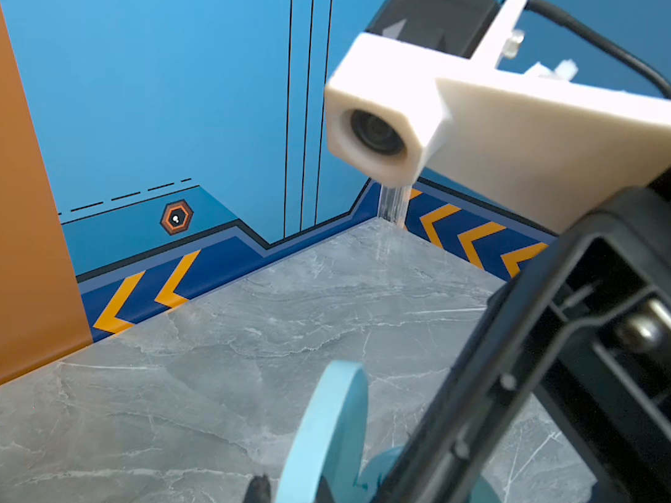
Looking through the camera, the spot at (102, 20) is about 15.1 inches away.
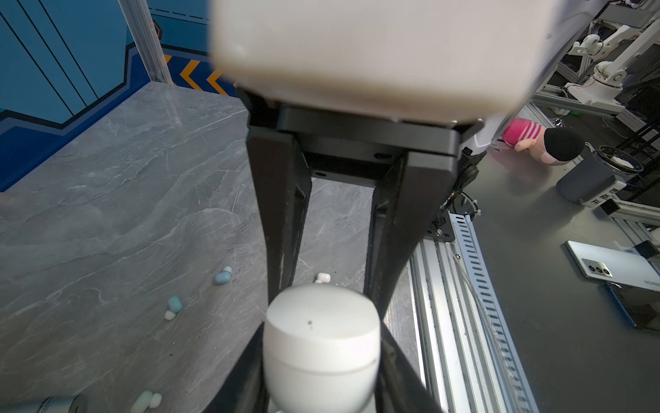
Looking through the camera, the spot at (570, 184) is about 21.9 inches away.
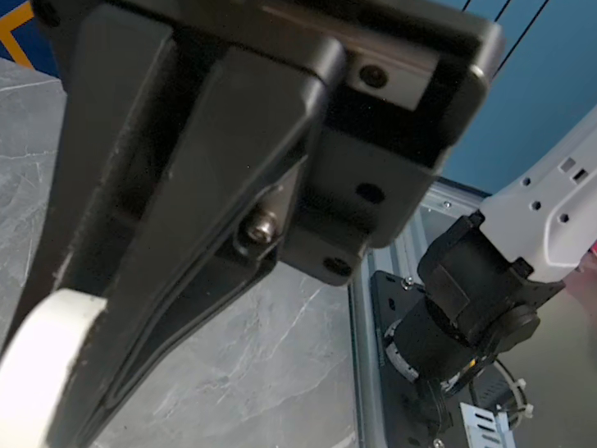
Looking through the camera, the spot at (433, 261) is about 19.1 inches away.
